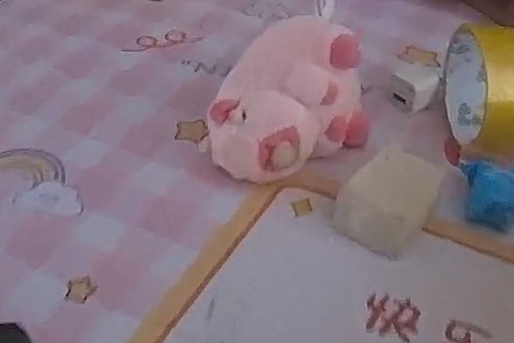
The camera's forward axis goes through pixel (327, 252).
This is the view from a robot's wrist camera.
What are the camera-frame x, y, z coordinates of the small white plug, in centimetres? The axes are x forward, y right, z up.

43.2, 8.1, 9.4

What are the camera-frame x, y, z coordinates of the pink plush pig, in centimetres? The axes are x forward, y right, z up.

35.4, -0.3, 6.2

